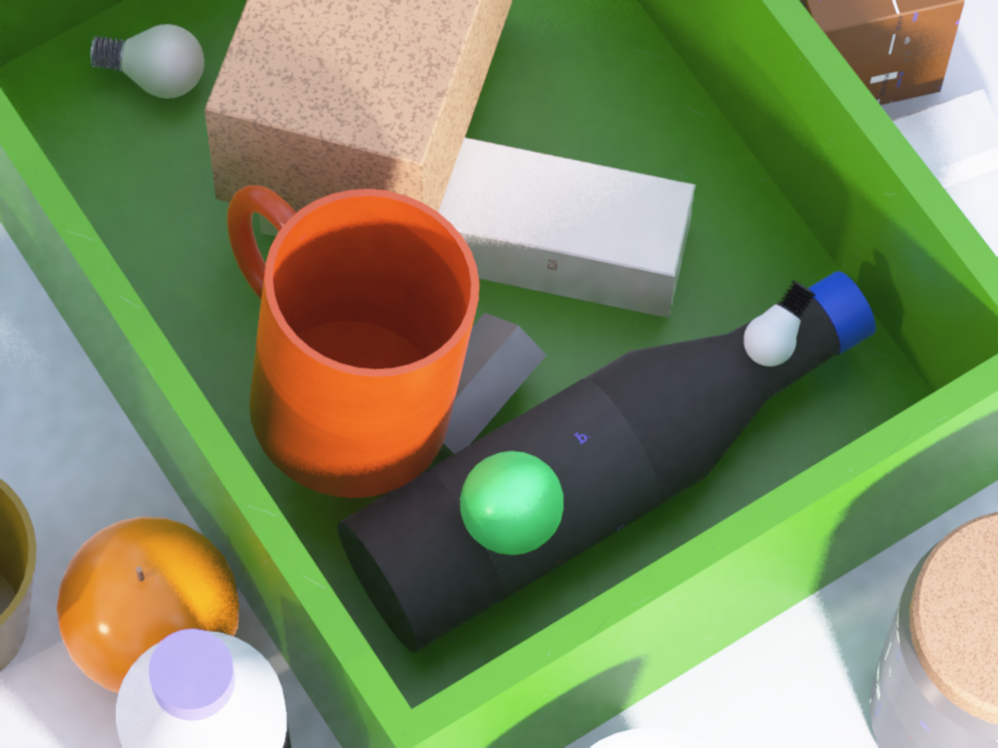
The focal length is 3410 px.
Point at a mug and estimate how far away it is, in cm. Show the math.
Pixel: (358, 313)
Endpoints: (256, 339), (465, 346)
Size in pixels = sqrt((465 - 256)**2 + (346 - 339)**2) = 209 px
Real size ~ 8.2 cm
Depth = focal length * real size / size in pixels = 3410 * 8.2 / 209 = 133.8 cm
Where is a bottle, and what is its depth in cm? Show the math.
Pixel: (202, 696)
Endpoints: (120, 688), (281, 688)
Size in pixels = 281 - 120 = 161 px
Real size ~ 5.9 cm
Depth = focal length * real size / size in pixels = 3410 * 5.9 / 161 = 125.0 cm
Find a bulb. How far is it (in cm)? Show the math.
Pixel: (778, 327)
Endpoints: (758, 363), (798, 282)
Size in pixels = sqrt((798 - 758)**2 + (363 - 282)**2) = 90 px
Real size ~ 3.6 cm
Depth = focal length * real size / size in pixels = 3410 * 3.6 / 90 = 136.4 cm
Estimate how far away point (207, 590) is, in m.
1.32
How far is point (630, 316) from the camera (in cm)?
143.3
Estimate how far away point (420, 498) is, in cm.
133.8
